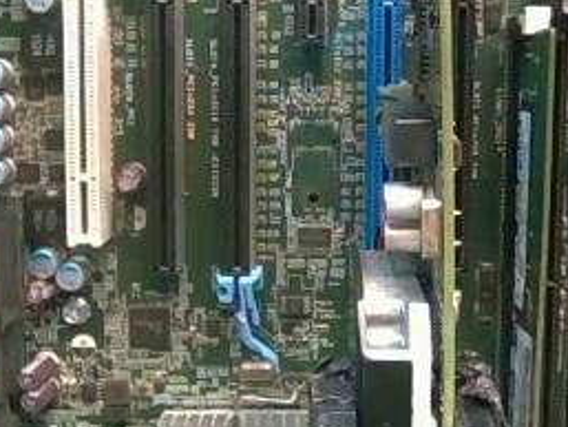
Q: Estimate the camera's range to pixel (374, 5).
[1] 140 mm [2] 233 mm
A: 2
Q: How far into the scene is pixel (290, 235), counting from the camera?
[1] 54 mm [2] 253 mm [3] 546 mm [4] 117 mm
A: 2
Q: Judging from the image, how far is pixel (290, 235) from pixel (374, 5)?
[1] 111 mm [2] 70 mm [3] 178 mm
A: 2
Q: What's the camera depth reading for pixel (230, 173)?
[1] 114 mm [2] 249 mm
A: 2
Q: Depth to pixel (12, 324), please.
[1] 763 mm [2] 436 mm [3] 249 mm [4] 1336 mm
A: 3
